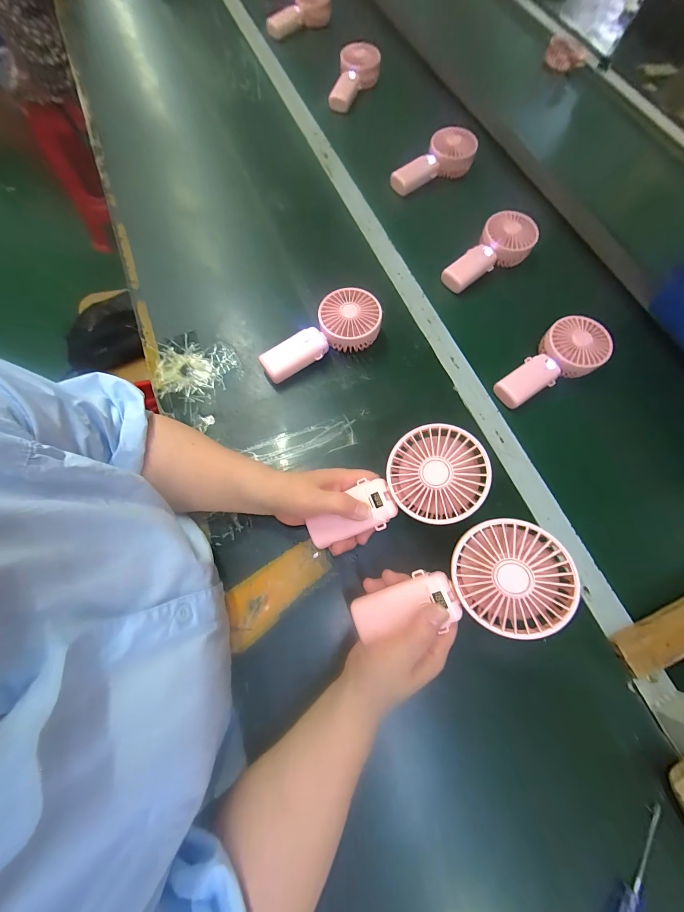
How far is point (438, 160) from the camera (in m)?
0.574
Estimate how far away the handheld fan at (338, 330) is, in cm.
43.5
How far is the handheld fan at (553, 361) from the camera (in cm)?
44.5
